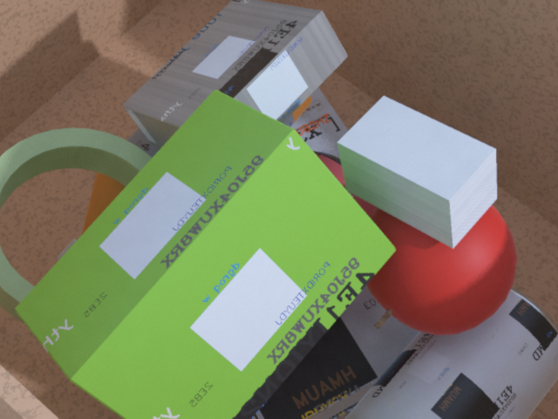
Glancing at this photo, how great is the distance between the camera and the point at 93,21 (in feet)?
2.088

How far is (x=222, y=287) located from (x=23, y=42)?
0.269 meters

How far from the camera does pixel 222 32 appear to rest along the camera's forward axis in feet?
1.659

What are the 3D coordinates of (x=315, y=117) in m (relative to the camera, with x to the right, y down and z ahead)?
(0.021, -0.054, 0.604)

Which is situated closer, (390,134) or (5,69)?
(390,134)

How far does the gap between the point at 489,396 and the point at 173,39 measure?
1.073 ft

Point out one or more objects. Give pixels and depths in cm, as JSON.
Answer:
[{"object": "box", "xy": [241, 65], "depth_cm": 47.3}, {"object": "block", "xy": [418, 170], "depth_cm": 41.6}]

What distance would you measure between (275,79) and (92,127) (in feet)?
0.681

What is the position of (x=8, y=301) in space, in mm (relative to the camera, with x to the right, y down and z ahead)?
(-119, 41, 457)

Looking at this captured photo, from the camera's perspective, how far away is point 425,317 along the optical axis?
448 mm

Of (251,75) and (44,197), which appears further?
(44,197)

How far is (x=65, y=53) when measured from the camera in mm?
634

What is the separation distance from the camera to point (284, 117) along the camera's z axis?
1.559 feet

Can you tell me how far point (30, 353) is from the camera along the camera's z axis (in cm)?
57.2

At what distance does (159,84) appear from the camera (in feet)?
1.641

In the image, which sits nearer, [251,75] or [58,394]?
[251,75]

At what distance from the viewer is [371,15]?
1.909 feet

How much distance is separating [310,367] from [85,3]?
0.848 ft
